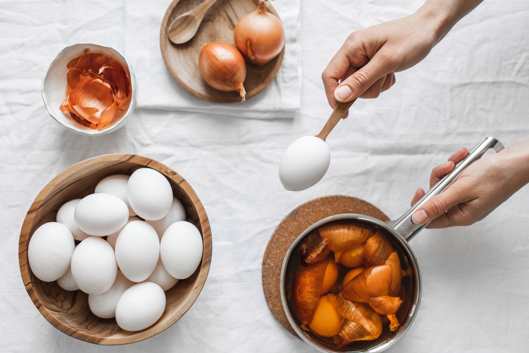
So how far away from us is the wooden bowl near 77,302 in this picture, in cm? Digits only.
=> 63.9
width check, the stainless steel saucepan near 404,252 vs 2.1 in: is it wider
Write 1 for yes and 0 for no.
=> 1
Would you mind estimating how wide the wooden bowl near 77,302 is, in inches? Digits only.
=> 7.6
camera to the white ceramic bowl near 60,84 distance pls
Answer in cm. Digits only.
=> 68.2
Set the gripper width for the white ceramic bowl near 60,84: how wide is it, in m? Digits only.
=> 0.104
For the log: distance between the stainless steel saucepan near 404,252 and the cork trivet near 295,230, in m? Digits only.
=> 0.130
